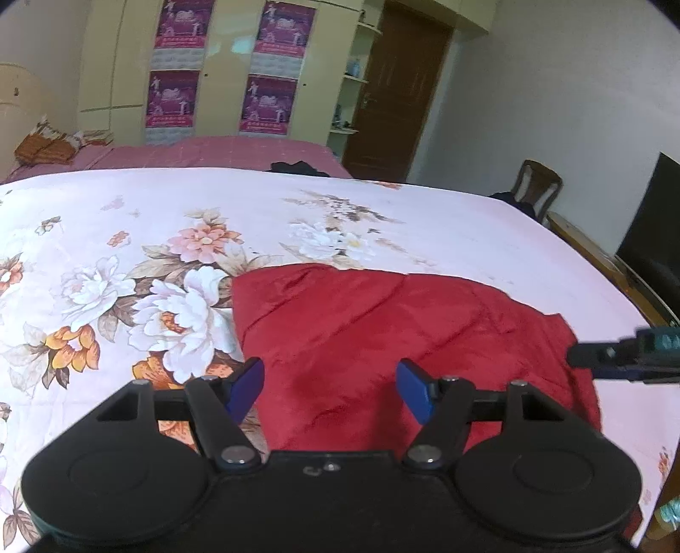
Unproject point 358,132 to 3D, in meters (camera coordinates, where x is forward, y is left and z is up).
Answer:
(2.724, -0.228, 1.470)

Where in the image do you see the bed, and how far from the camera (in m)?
(128, 200), 0.387 m

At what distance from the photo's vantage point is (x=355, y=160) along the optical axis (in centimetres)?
291.5

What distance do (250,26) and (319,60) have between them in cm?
57.8

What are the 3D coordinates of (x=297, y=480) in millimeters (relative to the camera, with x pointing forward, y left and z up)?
(54, 7, -37)

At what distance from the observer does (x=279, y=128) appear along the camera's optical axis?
211.5 centimetres

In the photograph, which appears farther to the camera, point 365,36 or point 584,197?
point 365,36

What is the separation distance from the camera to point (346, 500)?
0.049 meters

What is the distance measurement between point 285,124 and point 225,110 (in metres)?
0.460

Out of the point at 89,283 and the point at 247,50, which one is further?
the point at 247,50

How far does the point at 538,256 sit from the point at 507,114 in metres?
2.205

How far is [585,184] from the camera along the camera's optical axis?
152.3cm

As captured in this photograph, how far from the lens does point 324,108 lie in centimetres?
212.8

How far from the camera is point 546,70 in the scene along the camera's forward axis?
1.560 m

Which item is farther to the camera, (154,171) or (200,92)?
(200,92)

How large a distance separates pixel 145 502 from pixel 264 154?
1649 mm

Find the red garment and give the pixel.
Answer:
[383,323]

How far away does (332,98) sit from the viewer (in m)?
2.100

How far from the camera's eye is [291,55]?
178.2 centimetres
